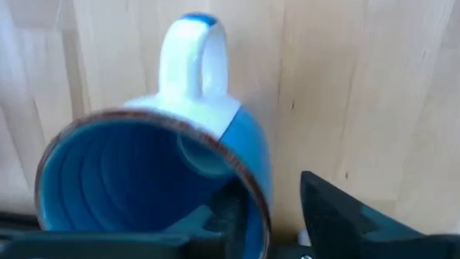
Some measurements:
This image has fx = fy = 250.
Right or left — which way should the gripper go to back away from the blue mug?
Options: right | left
right

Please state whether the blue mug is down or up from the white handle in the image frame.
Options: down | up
down

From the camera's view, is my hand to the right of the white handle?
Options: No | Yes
Yes

